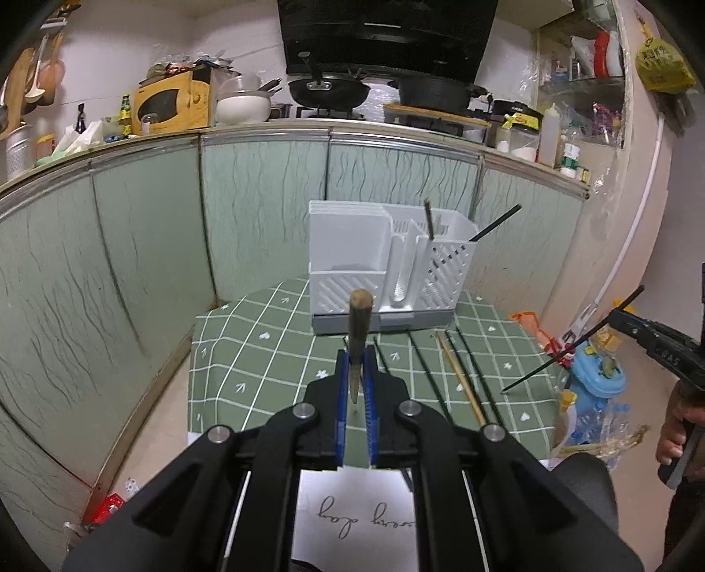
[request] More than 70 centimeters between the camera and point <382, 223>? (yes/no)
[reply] No
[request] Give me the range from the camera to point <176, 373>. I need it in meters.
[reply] 0.801 meters
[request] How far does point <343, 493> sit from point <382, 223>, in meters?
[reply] 0.323 meters
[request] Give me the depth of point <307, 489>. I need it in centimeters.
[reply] 21.2 centimeters
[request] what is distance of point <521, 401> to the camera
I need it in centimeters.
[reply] 32.0 centimeters
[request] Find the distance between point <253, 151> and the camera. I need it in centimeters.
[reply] 72.1 centimeters
